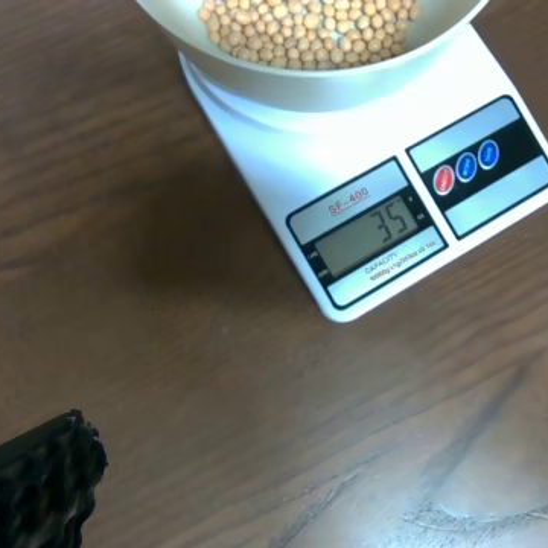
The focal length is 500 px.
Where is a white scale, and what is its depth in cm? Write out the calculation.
Pixel: (390, 180)
Edges: (256, 197), (492, 58)
Size in the image = √((492 − 256)² + (197 − 58)²) = 274 px
Real size ≈ 15.0 cm
Distance from the camera = focal length × real size ÷ size in the image = 500 × 15.0 ÷ 274 = 27.4 cm
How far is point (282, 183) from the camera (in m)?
0.25
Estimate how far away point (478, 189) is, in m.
0.26
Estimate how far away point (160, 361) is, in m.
0.25
